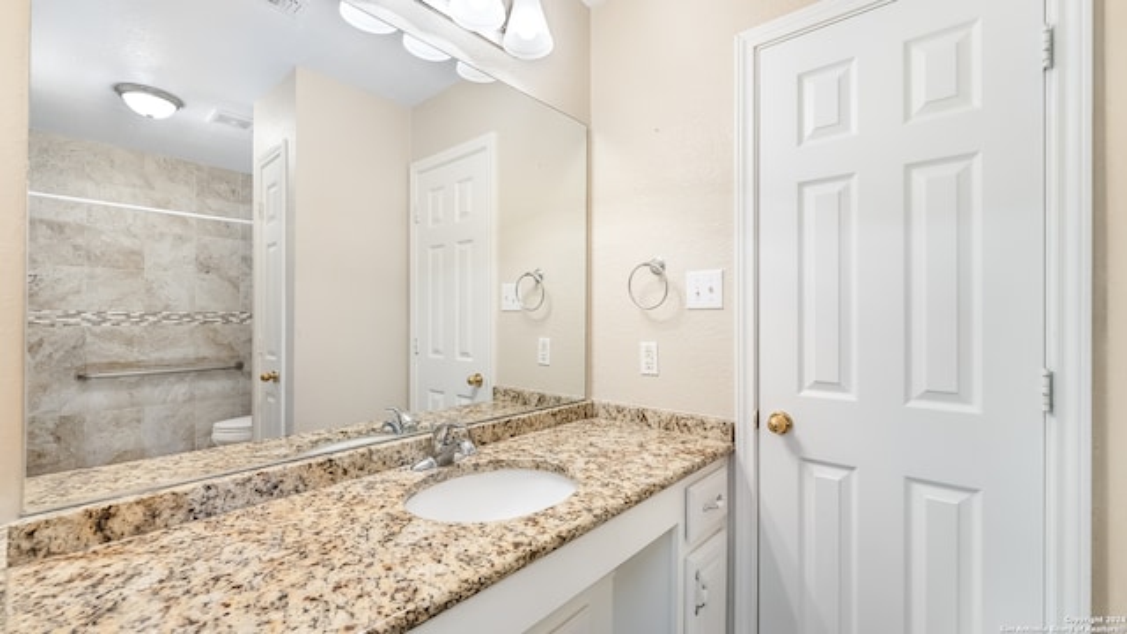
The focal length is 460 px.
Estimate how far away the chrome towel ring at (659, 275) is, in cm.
160.4
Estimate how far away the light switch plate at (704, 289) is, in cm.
150.2
